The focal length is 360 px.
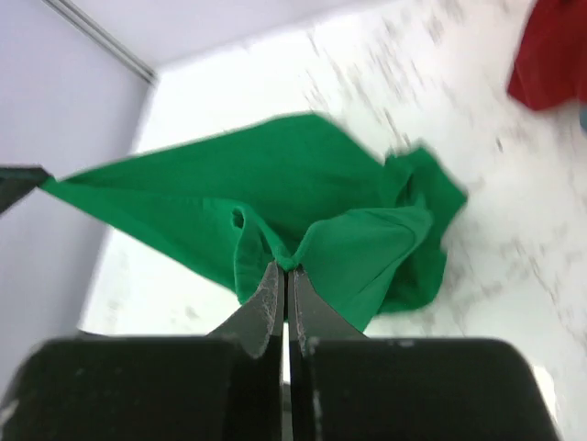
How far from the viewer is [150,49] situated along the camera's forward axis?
92.3 centimetres

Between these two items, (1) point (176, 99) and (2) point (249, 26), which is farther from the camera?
(1) point (176, 99)

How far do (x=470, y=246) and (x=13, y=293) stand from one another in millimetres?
875

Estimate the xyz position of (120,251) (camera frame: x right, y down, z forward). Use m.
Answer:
(-0.390, 0.068, 0.813)

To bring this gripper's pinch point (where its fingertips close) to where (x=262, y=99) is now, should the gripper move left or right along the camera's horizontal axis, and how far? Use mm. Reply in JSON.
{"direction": "left", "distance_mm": 59}

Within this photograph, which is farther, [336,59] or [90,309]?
[90,309]

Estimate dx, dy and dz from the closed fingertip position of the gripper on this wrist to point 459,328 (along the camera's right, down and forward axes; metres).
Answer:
(0.210, 0.112, 0.292)

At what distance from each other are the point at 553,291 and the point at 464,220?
0.128 meters

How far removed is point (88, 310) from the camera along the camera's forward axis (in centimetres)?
80.2

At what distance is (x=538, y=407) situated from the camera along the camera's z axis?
0.030 meters

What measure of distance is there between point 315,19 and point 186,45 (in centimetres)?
34.4

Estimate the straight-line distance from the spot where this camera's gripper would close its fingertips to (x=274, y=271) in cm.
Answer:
1.7

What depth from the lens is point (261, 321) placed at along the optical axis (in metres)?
0.087

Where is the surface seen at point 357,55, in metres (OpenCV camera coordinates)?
(0.121, -0.307, 0.662)

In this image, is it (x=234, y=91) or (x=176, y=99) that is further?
(x=176, y=99)

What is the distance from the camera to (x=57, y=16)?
81.7 centimetres

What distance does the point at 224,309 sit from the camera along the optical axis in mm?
623

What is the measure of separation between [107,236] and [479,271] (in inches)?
31.24

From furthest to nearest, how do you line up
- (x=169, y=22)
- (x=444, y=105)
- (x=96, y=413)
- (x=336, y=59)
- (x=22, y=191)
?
(x=169, y=22) > (x=336, y=59) > (x=444, y=105) > (x=22, y=191) > (x=96, y=413)

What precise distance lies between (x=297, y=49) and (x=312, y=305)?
0.752 m

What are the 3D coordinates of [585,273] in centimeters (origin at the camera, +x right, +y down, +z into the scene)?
(33.0, 5.8, 39.8)

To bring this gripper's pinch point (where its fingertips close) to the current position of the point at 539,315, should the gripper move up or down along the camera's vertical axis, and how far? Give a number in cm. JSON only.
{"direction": "down", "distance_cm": 8.7}

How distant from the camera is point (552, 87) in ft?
1.265

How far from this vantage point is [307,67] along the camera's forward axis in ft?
2.337

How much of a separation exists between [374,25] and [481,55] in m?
0.213

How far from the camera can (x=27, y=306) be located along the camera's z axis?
0.769m

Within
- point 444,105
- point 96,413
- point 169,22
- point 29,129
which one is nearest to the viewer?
point 96,413
